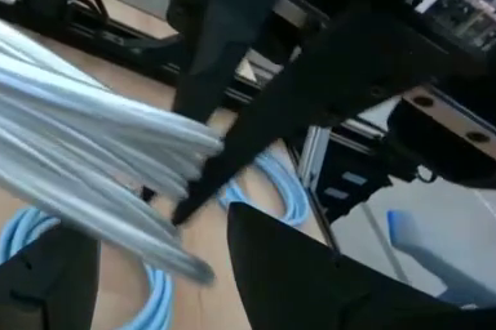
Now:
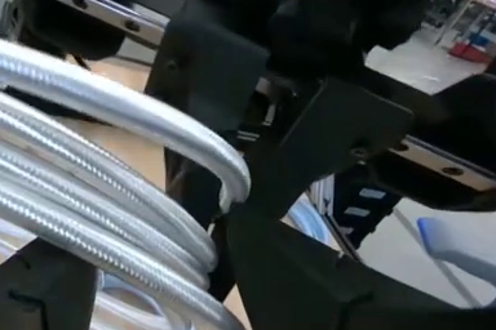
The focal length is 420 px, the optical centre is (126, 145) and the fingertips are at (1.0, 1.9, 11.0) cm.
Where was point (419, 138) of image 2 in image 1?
[447, 94]
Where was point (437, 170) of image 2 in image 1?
[460, 135]
